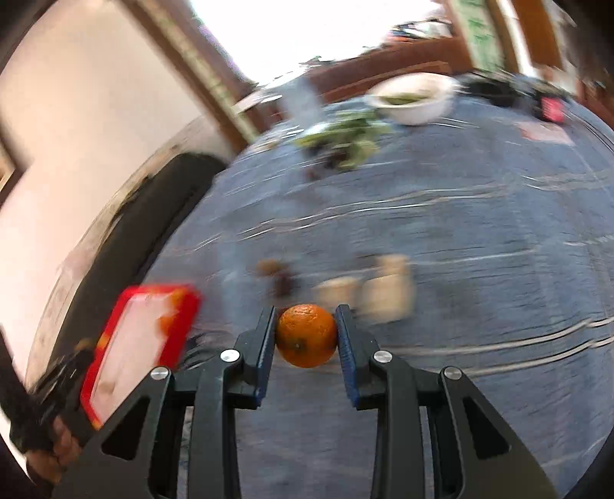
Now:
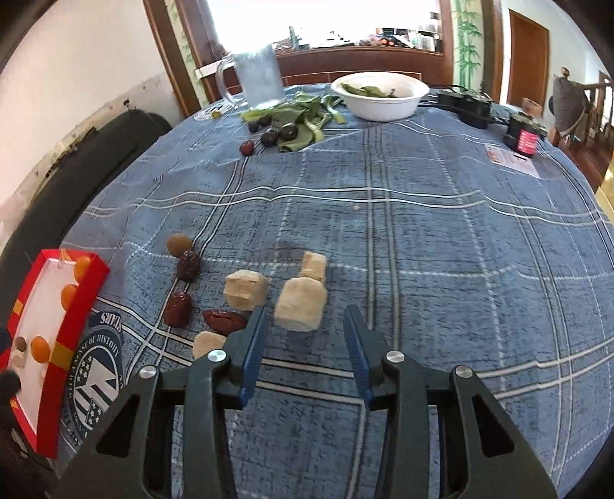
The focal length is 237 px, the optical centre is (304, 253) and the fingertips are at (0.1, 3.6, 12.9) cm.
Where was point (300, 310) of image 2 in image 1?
[385, 302]
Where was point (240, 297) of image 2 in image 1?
[333, 302]
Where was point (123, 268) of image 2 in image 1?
[216, 295]
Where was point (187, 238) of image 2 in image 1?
[274, 262]
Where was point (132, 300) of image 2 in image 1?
[232, 320]
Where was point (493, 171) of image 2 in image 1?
[527, 148]
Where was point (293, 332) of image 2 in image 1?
[382, 322]
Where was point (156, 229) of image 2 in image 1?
[241, 258]
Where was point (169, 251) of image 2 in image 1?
[259, 275]
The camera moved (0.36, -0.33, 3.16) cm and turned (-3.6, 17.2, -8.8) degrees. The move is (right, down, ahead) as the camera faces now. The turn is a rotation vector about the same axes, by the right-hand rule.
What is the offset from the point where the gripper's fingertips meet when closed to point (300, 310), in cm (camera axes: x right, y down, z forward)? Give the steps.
Match in image 1: (385, 302)
Lens distortion: too large to triangulate
Estimated depth ~ 12.2 cm
Right of the camera = (x - centre x) * depth / focal length = (300 - 304) * 12.2 / 237 = -0.2 cm
Down from the camera = (y - centre y) * depth / focal length = (310 - 253) * 12.2 / 237 = 2.9 cm
Offset = (right, down, depth) - fingertips = (-0.2, 2.9, 12.2) - (0.1, 3.6, 12.9) = (-0.3, -0.7, -0.7) cm
Between the fingers? yes
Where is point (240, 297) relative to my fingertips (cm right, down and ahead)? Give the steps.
Match in image 1: (333, 302)
Lens distortion: too large to triangulate
Estimated depth ~ 13.5 cm
Right of the camera ~ -3.8 cm
Down from the camera ~ 2.6 cm
Offset = (right, down, depth) - fingertips = (-3.8, 2.6, 13.5) - (0.1, 3.6, 12.9) = (-3.9, -1.0, 0.6) cm
Between the fingers? maybe
